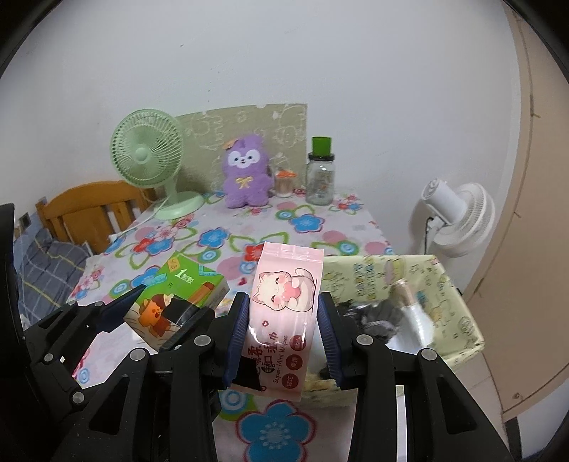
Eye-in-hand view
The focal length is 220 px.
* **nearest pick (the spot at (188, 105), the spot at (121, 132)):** The spot at (121, 132)
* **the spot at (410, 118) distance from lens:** 0.565 meters
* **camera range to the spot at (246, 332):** 0.109 meters
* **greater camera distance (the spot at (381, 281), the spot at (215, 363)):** The spot at (381, 281)
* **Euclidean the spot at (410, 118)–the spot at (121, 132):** 0.875 meters
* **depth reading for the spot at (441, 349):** 0.194 meters
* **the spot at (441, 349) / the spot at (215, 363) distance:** 0.268 meters
